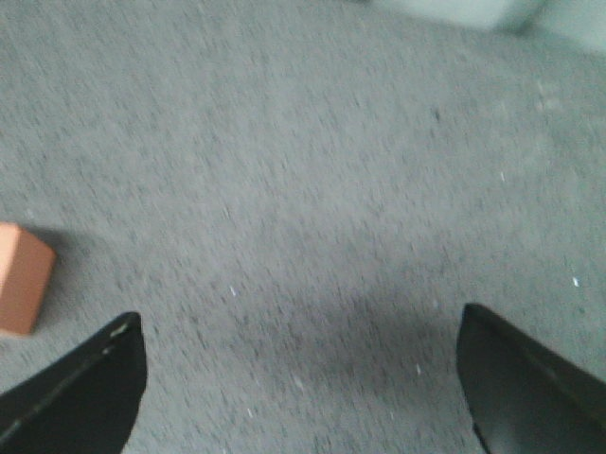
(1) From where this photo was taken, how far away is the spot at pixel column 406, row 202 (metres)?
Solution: 0.385 m from the camera.
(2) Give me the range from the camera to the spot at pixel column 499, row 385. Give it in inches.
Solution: Approximately 3.7 in.
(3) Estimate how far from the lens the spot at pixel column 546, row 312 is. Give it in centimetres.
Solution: It's about 36.5 cm away.
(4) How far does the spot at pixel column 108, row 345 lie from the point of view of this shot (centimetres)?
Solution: About 9.4 cm from the camera.
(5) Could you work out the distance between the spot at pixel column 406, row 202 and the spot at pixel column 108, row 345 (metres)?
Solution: Close to 0.319 m.
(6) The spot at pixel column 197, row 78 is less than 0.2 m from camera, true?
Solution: no
